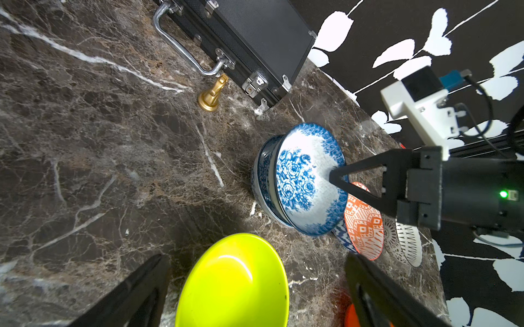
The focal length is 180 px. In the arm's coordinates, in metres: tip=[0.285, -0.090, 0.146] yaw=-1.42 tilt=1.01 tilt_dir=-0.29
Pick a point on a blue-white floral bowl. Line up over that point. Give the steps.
Blue-white floral bowl: at (312, 201)
Where the gripper would land: (202, 254)
Error right in the picture ≈ 0.138 m
Error up in the picture ≈ 0.056 m
Picture right, in the arm's axes = (cos(yaw), sin(yaw)) = (cos(-1.42), sin(-1.42)) = (0.150, -0.989)
Picture up, in the arm's axes = (-sin(yaw), cos(yaw)) = (0.989, 0.150)
Move = error right × picture right + error up × picture up = 0.138 × (0.150, -0.989) + 0.056 × (0.989, 0.150) = (0.076, -0.128) m
New position = tip + move = (0.285, -0.090) + (0.076, -0.128) = (0.361, -0.218) m
Length of the move = √(0.076² + (-0.128)²) = 0.149 m
Lined up before the move (within 0.02 m)? 0.149 ≥ 0.02, so no
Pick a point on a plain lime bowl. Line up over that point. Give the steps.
Plain lime bowl: at (235, 291)
Where the gripper would land: (202, 254)
Error right in the picture ≈ 0.056 m
Error up in the picture ≈ -0.037 m
Picture right, in the arm's axes = (cos(yaw), sin(yaw)) = (cos(-1.42), sin(-1.42)) = (0.150, -0.989)
Picture up, in the arm's axes = (-sin(yaw), cos(yaw)) = (0.989, 0.150)
Move = error right × picture right + error up × picture up = 0.056 × (0.150, -0.989) + (-0.037) × (0.989, 0.150) = (-0.028, -0.061) m
New position = tip + move = (0.285, -0.090) + (-0.028, -0.061) = (0.257, -0.151) m
Length of the move = √((-0.028)² + (-0.061)²) = 0.067 m
Lined up before the move (within 0.02 m)? 0.067 ≥ 0.02, so no
